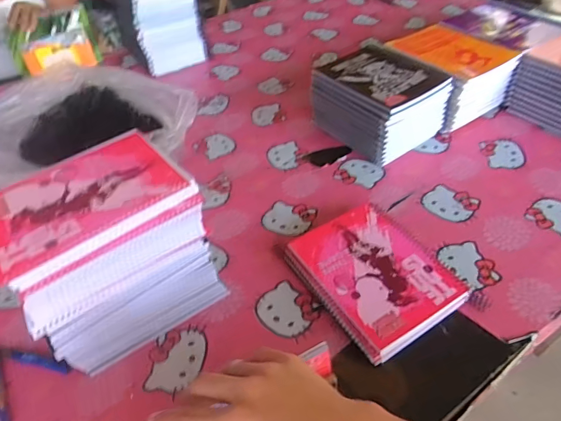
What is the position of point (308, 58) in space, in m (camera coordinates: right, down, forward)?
(0.072, -0.398, 1.097)

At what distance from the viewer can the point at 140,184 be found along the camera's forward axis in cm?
45.4

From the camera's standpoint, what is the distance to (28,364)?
1.710 ft

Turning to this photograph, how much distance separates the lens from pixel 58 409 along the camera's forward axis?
0.485 meters

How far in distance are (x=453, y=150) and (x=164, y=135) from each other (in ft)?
1.703

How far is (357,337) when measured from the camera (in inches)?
19.52

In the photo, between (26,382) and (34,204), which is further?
(26,382)

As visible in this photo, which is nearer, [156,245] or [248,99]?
[156,245]

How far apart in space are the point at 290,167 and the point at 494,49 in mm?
446

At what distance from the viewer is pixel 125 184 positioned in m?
0.458

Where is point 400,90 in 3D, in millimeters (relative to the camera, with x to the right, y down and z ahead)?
(205, -206, 711)

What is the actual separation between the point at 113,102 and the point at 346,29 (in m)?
0.749

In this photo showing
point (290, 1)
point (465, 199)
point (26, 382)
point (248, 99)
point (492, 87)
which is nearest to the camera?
point (26, 382)

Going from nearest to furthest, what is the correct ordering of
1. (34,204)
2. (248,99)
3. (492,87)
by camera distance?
1. (34,204)
2. (492,87)
3. (248,99)

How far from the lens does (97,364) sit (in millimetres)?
508

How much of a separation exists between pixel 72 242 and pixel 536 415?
1486 mm

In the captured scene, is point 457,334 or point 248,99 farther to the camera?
point 248,99

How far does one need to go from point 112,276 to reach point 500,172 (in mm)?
639

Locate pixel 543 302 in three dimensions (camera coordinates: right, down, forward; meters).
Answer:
(0.338, 0.119, 0.531)

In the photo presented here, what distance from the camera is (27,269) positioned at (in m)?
0.384

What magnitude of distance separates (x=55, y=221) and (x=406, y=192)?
50.4 centimetres

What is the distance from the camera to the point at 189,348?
1.726ft

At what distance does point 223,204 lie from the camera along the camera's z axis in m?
0.710
